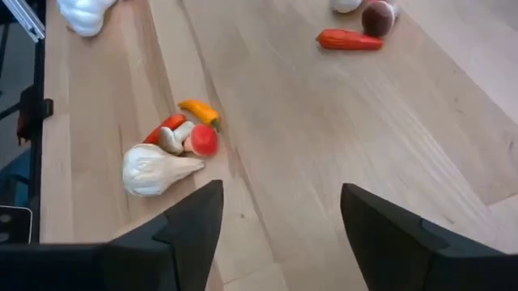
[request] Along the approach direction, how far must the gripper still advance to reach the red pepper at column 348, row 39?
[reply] 15.0 cm
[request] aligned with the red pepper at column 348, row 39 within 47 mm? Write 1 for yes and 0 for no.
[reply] 0
